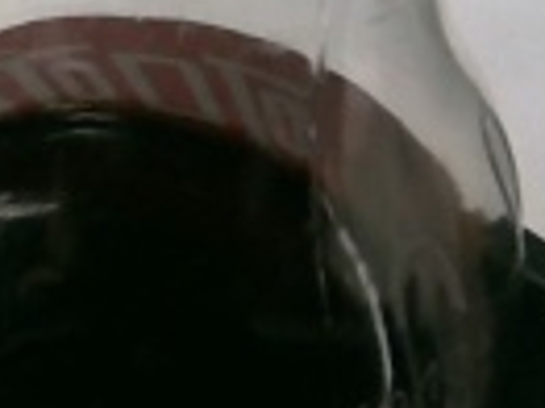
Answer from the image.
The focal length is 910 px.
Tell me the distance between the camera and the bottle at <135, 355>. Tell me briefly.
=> 6.7 cm, roughly.
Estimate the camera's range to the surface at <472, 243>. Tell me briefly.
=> Its depth is about 8.1 cm.
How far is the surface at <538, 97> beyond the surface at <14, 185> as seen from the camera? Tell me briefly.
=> My estimate is 24.3 cm.
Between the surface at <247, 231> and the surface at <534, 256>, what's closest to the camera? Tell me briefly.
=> The surface at <247, 231>.
